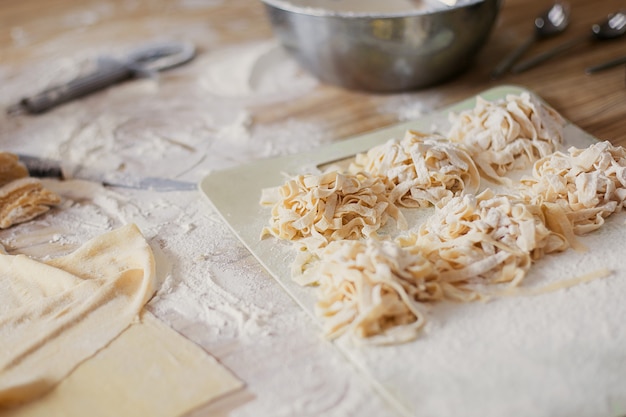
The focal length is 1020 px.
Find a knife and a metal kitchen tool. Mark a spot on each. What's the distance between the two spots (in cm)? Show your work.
Knife: pixel (104, 179), depth ≈ 89.4 cm
Metal kitchen tool: pixel (110, 74), depth ≈ 105.3 cm
Gap across the image ≈ 11.6 cm
Depth gap = 105.3 − 89.4 = 15.9 cm
Distance = √(gap across the image² + depth gap²) = √(11.6² + 15.9²) = 19.7 cm
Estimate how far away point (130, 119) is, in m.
0.997
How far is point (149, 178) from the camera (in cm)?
89.2
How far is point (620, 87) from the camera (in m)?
0.981
